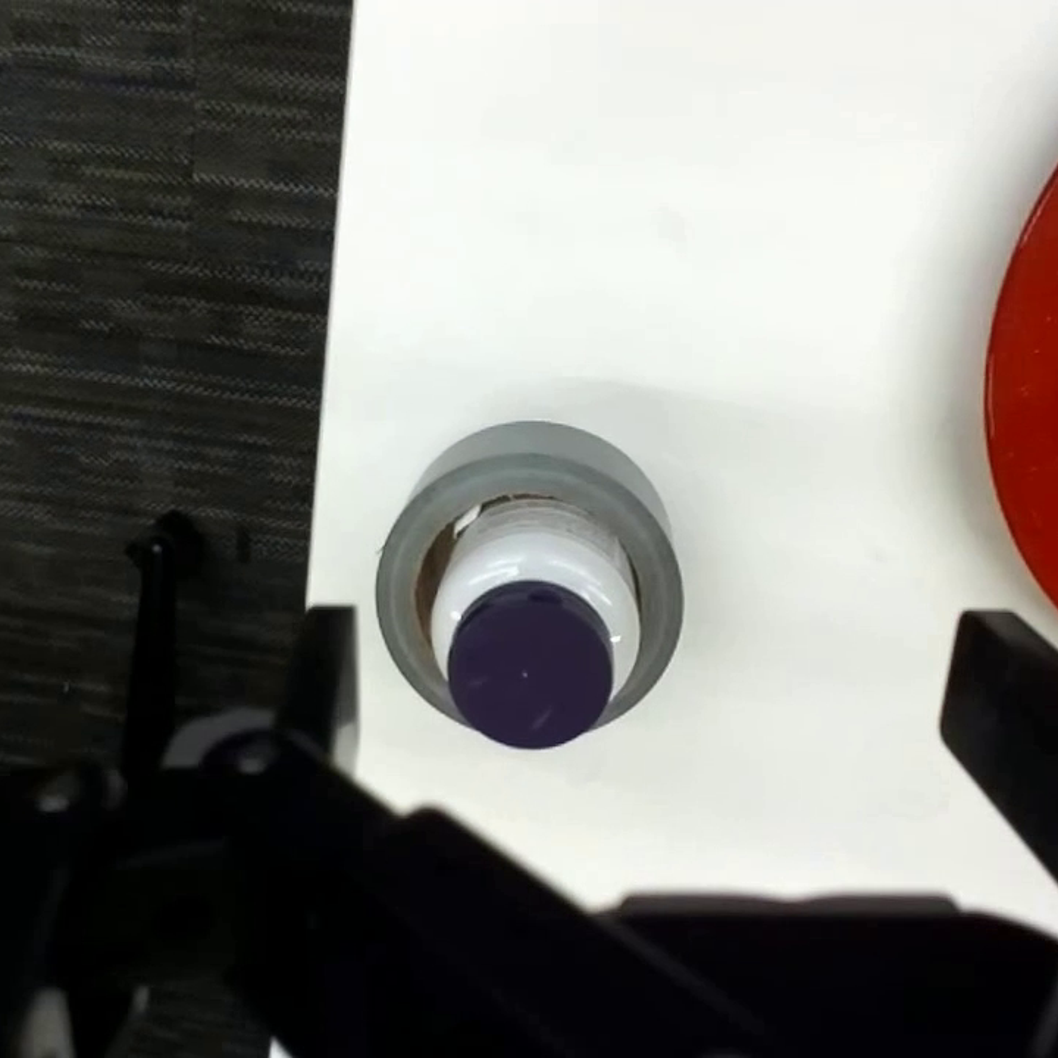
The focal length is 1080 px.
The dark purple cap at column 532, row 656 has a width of 5 centimeters.
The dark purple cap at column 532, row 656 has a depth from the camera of 30 centimeters.
